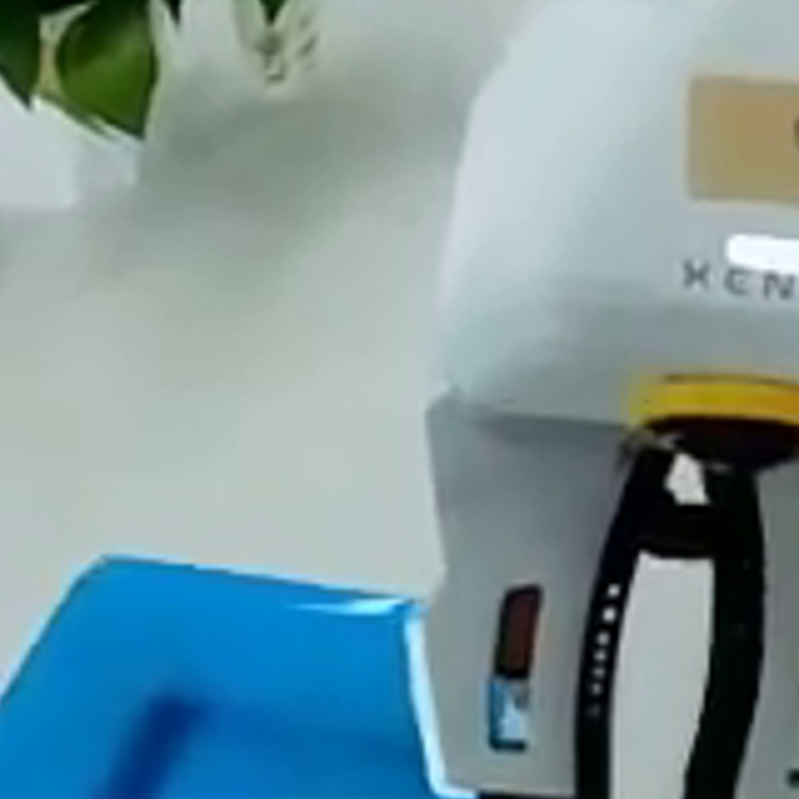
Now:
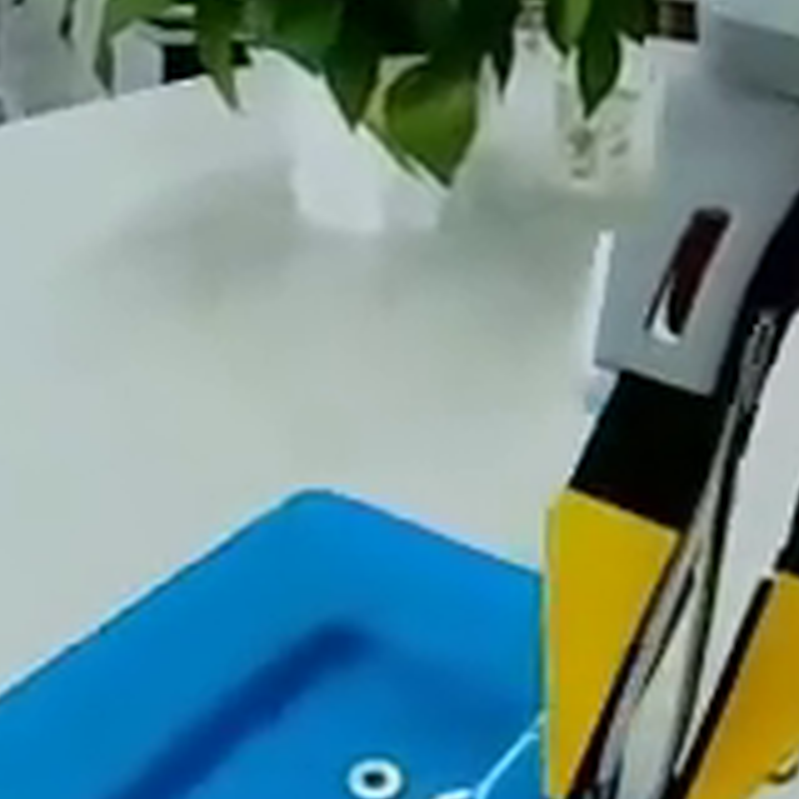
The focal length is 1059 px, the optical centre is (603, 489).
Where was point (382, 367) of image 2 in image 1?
[122, 361]
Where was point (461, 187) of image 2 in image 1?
[154, 133]
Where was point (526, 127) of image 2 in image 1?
[208, 46]
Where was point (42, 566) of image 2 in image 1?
out of view
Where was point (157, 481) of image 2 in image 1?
out of view
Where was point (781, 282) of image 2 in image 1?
moved
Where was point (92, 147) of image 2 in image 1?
out of view
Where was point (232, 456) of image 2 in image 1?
out of view
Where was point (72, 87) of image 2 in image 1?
out of view
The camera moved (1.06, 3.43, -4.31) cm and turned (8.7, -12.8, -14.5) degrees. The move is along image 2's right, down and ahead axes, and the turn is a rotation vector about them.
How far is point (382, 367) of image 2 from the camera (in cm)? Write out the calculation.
In image 1: (122, 361)
Lens distortion: too large to triangulate
Depth by eye ~ 52.6 cm
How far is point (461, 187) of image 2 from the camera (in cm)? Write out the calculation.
In image 1: (154, 133)
Lens distortion: too large to triangulate
Depth by eye ~ 81.5 cm
